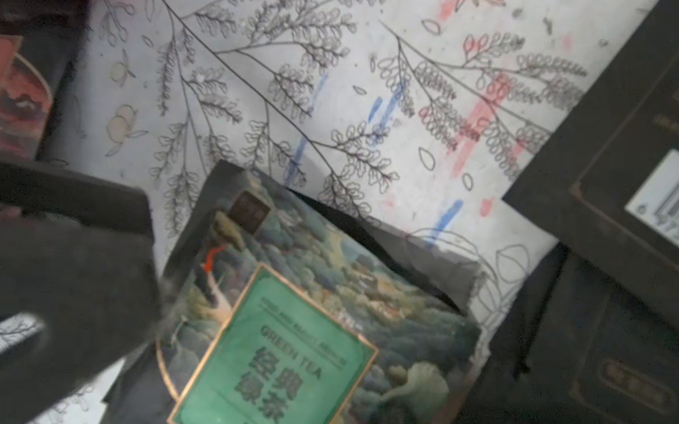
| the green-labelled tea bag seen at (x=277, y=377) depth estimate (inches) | 3.9 |
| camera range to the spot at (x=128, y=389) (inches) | 4.4 |
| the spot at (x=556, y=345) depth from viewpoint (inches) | 3.0 |
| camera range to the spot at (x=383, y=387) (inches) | 3.6 |
